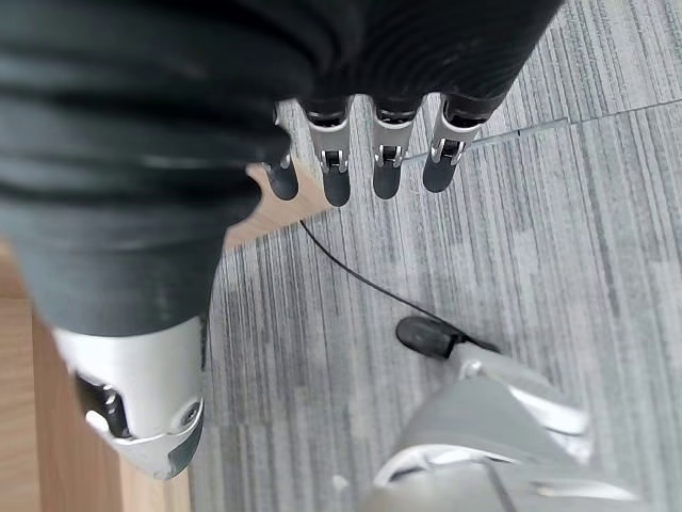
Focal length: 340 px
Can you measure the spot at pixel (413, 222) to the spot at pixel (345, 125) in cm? 56.0
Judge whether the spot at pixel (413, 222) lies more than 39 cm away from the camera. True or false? true
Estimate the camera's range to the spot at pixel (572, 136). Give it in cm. 58.9
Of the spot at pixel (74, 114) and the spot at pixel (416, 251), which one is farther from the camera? spot at pixel (416, 251)
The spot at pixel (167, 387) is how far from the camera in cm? 8.1
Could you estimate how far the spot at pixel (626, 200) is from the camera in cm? 55.6
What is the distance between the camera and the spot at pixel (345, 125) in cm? 12.5
